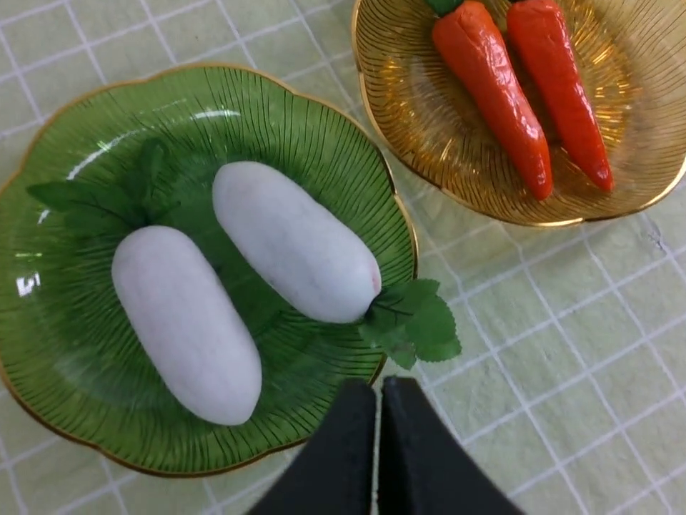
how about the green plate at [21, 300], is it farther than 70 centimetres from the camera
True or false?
false
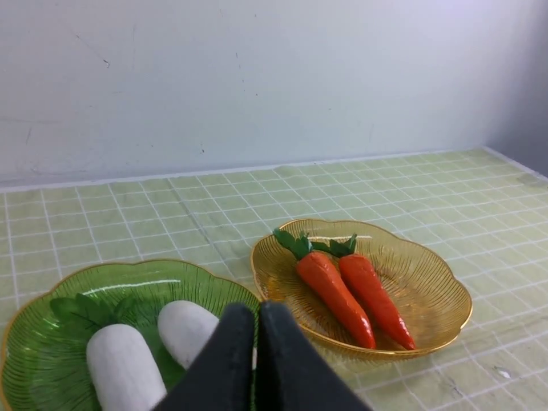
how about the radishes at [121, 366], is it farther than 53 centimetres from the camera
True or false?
false
